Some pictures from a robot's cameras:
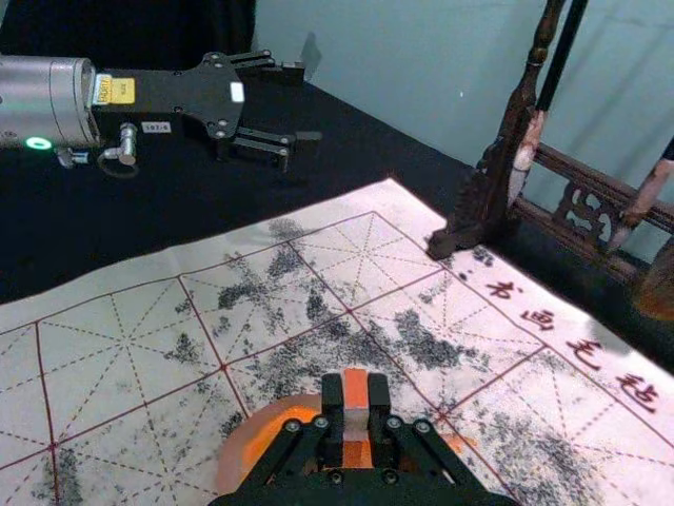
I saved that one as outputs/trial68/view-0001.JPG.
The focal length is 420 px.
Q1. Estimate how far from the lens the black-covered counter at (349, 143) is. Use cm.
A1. 53.4 cm.

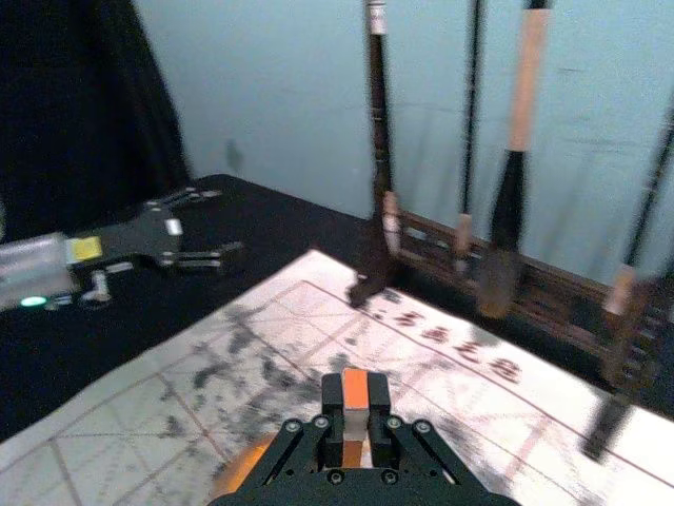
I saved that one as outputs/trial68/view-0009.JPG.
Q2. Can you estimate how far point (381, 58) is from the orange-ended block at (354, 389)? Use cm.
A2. 27.0 cm.

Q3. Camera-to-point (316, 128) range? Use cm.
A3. 62.0 cm.

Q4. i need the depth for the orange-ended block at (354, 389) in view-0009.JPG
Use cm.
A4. 14.7 cm.

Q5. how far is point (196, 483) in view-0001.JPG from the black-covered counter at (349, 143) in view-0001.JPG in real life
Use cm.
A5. 42.4 cm.

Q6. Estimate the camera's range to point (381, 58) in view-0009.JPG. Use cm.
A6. 32.5 cm.

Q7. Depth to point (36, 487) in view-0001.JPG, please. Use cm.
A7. 20.8 cm.

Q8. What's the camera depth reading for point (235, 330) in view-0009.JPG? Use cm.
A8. 45.4 cm.

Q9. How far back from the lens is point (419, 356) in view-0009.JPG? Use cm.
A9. 38.8 cm.

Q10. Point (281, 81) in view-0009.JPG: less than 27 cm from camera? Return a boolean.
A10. False

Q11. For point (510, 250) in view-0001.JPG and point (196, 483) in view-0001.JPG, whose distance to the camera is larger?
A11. Point (510, 250) in view-0001.JPG.

